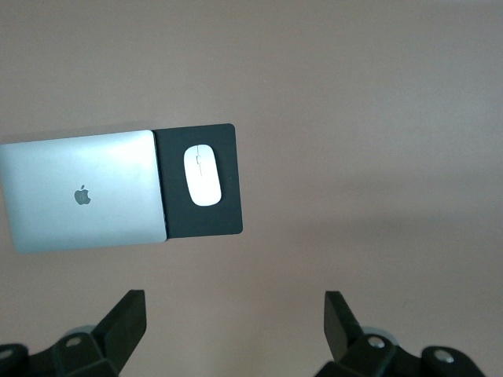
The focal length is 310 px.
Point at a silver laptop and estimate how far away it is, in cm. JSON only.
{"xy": [86, 192], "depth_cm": 57.1}
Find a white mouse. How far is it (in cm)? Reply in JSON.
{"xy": [201, 173], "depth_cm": 55.9}
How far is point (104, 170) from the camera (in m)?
0.565
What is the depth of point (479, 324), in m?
0.597
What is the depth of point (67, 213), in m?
0.577
